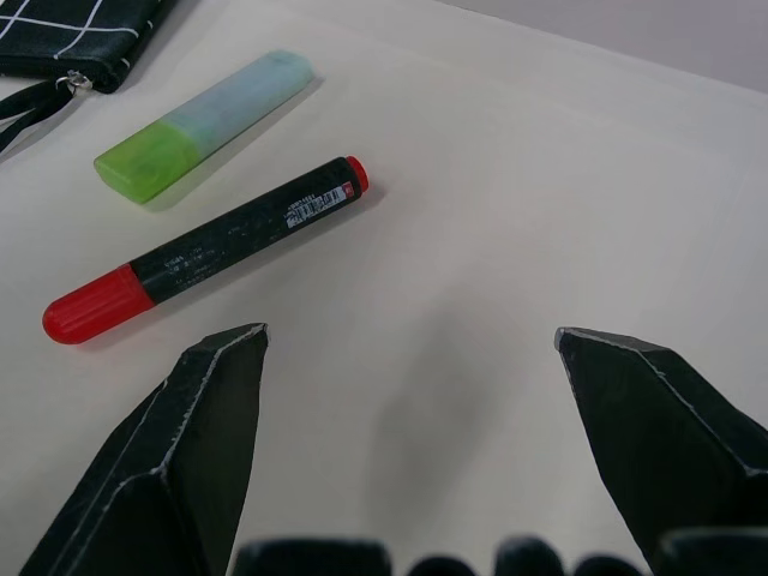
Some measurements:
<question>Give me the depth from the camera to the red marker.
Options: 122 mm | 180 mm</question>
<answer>180 mm</answer>
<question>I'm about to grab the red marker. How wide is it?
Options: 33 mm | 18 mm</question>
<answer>18 mm</answer>
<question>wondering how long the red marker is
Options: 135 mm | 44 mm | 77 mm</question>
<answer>135 mm</answer>
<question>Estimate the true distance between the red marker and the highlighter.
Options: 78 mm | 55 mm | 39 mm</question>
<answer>78 mm</answer>
